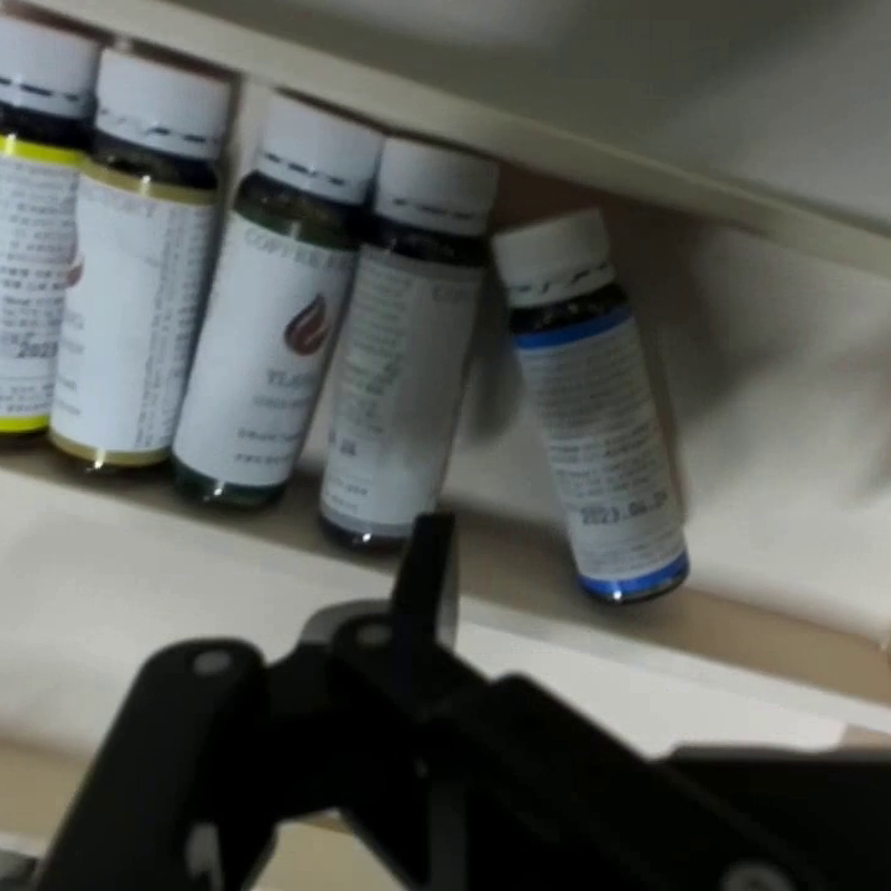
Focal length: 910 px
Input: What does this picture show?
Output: It shows a row of small white-capped bottles on a light-coloured shelf, with a black gripper in front of them.
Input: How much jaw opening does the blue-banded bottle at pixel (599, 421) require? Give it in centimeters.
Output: roughly 2.5cm
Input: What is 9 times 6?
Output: It is 54.
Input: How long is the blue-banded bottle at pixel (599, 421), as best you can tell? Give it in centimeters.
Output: Roughly 7.6cm at its longest.
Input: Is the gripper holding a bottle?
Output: No, the gripper is not holding a bottle.
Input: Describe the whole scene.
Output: Several small dark bottles with white caps and printed labels stand on a pale shelf, which looks tilted in the view. The bottle on the right has blue bands on its label and stands a little apart from the others. A black gripper reaches in from the bottom of the picture.
